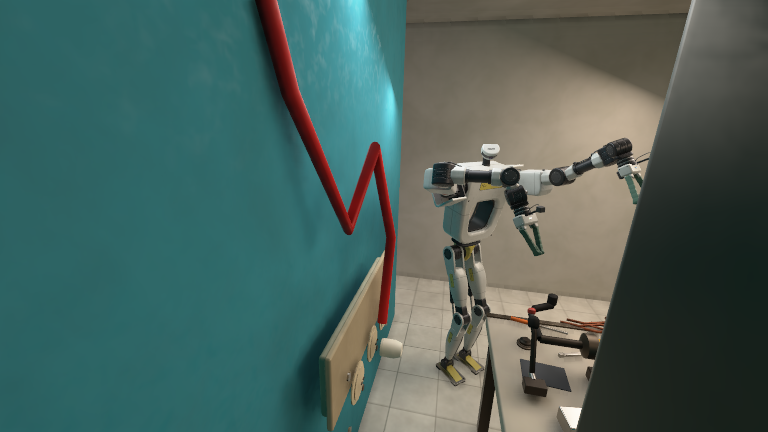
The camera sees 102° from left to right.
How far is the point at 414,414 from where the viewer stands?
200.1 centimetres

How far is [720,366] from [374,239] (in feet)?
6.06

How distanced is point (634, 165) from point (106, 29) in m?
1.73

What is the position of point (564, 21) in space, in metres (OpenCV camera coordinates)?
(1.575, -1.697, 2.735)

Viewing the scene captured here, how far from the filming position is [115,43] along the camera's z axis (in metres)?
0.38

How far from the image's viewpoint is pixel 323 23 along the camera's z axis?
946mm

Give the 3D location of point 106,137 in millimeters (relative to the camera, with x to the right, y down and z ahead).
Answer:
(-338, -96, 382)

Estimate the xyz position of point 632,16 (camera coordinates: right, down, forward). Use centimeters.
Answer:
(208.2, -167.2, 262.7)

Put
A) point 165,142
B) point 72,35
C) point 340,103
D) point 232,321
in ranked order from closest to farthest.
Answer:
point 72,35 < point 165,142 < point 232,321 < point 340,103

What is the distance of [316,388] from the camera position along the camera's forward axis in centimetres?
114.7

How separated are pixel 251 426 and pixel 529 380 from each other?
39.67 inches

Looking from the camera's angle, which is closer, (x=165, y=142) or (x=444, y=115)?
(x=165, y=142)

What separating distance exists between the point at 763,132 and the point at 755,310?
21mm

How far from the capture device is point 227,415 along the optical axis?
25.83 inches

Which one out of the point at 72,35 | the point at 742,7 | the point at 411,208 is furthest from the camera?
the point at 411,208

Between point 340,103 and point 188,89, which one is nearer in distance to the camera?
point 188,89

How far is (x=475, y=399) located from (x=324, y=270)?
1.67 meters

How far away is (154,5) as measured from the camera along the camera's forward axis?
1.401 feet

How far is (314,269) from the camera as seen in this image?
1.04m

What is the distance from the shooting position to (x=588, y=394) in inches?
2.93

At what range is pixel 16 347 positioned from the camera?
0.32 m

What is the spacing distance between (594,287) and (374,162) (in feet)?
10.96

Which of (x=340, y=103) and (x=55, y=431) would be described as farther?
(x=340, y=103)
